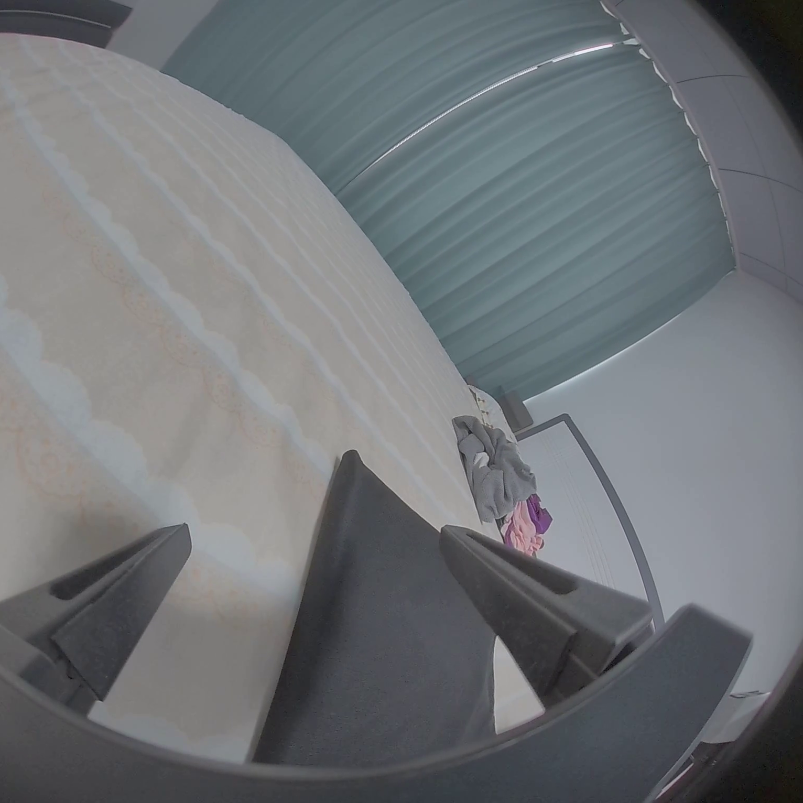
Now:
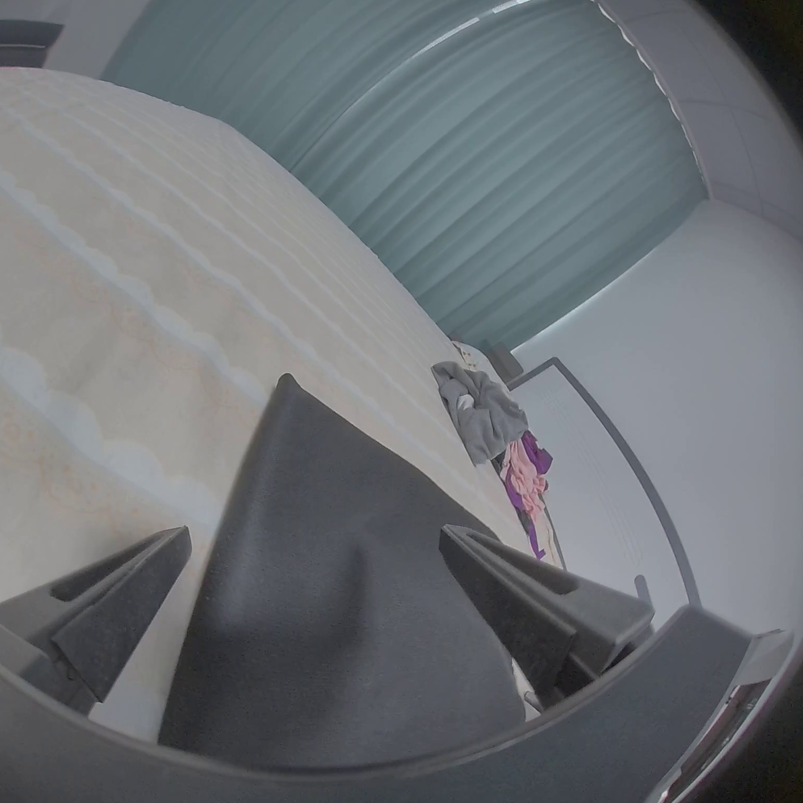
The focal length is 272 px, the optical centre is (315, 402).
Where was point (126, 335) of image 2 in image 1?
[216, 407]
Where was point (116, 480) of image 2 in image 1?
[217, 565]
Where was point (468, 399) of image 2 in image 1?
[484, 457]
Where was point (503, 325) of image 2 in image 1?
[519, 374]
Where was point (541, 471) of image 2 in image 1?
[539, 531]
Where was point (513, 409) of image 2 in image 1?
[525, 472]
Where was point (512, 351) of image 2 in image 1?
[525, 402]
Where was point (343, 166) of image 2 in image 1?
[386, 200]
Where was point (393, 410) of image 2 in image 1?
[423, 472]
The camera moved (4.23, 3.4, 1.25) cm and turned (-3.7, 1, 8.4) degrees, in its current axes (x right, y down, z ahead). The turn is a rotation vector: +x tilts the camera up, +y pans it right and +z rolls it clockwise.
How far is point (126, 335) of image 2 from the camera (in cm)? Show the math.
Match in image 1: (216, 407)
Lens distortion: too large to triangulate
Depth by eye ≈ 11.5 cm
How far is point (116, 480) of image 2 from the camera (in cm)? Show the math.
Match in image 1: (217, 565)
Lens distortion: too large to triangulate
Depth by eye ≈ 8.4 cm
